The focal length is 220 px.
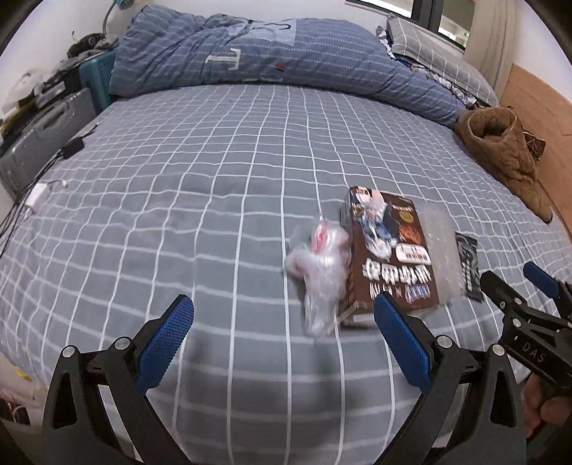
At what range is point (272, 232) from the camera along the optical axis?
0.253 m

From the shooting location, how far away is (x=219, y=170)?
321mm

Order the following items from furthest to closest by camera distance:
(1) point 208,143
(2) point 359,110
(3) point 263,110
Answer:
(2) point 359,110
(3) point 263,110
(1) point 208,143

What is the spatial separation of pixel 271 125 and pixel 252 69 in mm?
384

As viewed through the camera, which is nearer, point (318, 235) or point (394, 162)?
point (318, 235)

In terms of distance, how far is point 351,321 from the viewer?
0.585ft

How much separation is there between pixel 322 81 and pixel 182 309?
0.820 meters

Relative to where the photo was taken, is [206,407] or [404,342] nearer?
[404,342]

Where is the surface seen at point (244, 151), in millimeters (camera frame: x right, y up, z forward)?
(-70, 140, 363)

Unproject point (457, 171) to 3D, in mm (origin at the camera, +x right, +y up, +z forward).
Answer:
(446, 160, 442)

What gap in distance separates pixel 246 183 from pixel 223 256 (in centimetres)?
12.3

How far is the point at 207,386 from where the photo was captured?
0.143 m

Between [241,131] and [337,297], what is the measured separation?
1.237ft

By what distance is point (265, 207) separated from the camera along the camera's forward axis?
0.278 meters

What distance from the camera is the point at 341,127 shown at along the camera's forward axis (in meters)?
0.486

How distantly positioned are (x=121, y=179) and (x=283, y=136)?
0.314 metres

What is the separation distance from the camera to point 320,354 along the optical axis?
177mm

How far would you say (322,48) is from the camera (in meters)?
0.563

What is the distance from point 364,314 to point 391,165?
330mm

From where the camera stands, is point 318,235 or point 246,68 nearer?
point 318,235

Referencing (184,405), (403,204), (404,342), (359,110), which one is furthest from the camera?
(359,110)

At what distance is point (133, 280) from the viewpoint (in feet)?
0.640

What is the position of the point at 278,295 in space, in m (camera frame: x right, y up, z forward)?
(-0.007, -0.060, 0.208)
